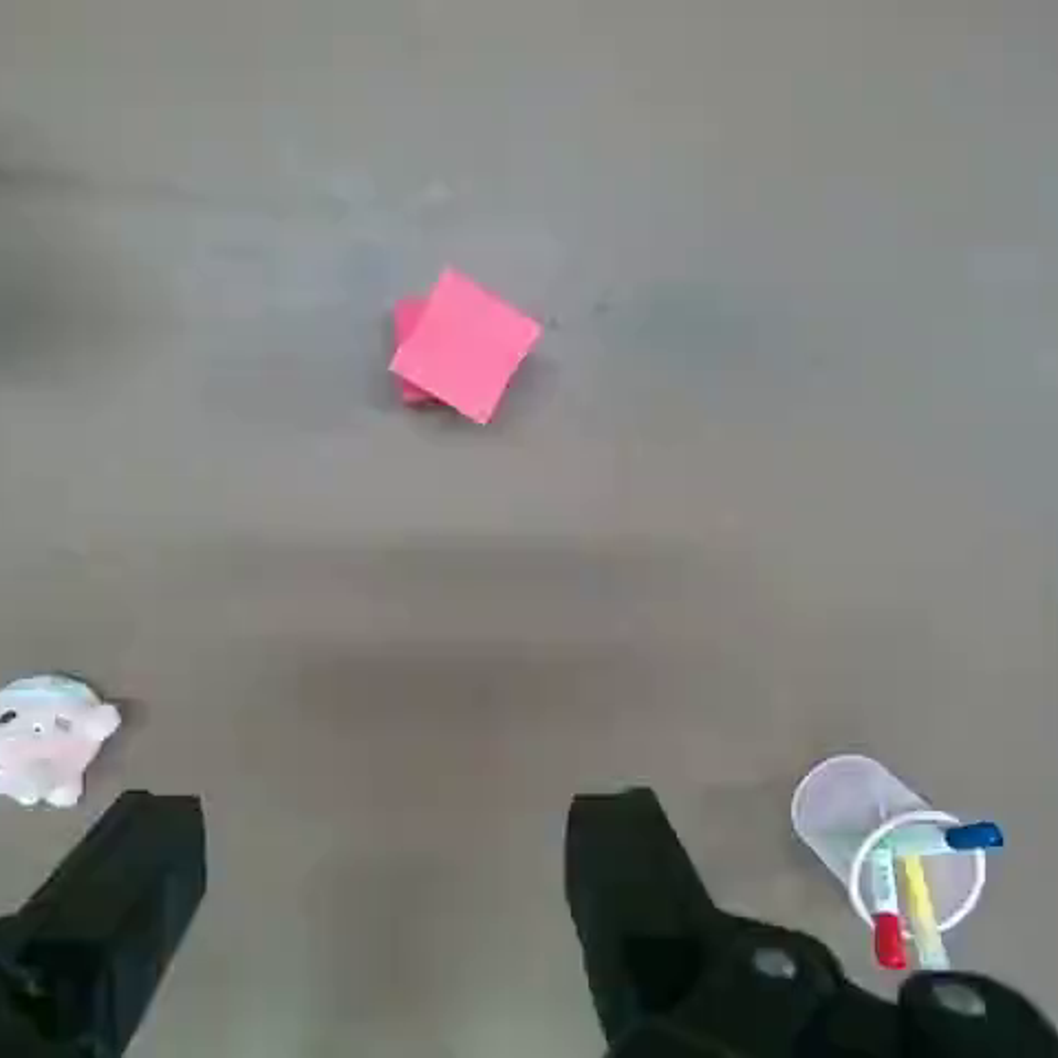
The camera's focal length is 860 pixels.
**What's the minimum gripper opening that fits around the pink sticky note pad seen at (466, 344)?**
0.057 m

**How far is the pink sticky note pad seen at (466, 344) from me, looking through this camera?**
0.450 m

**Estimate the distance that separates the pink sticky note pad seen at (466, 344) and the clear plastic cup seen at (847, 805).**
0.439 m

